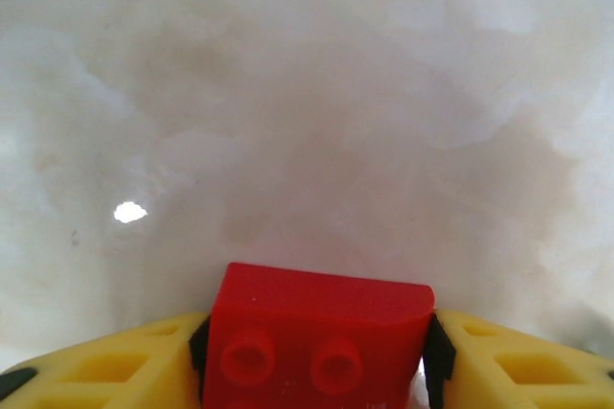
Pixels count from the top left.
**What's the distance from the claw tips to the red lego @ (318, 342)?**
roughly 1.8 cm

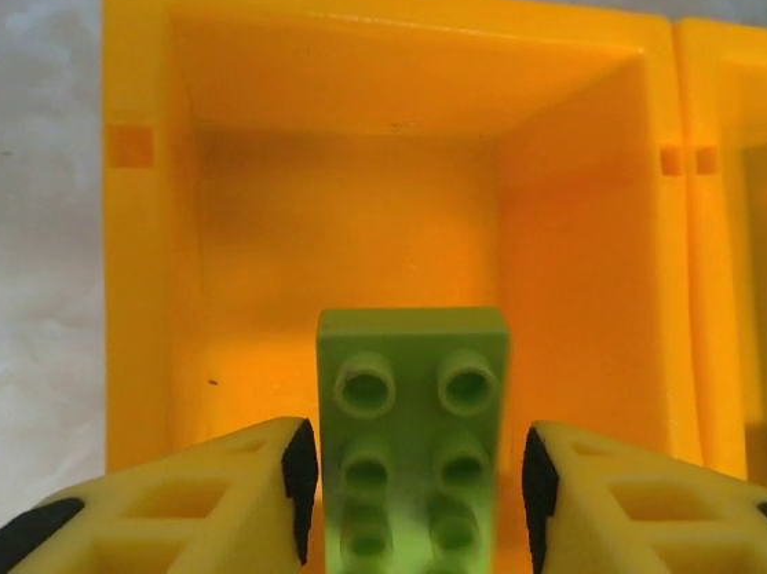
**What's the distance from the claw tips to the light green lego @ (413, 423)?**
roughly 0.7 cm

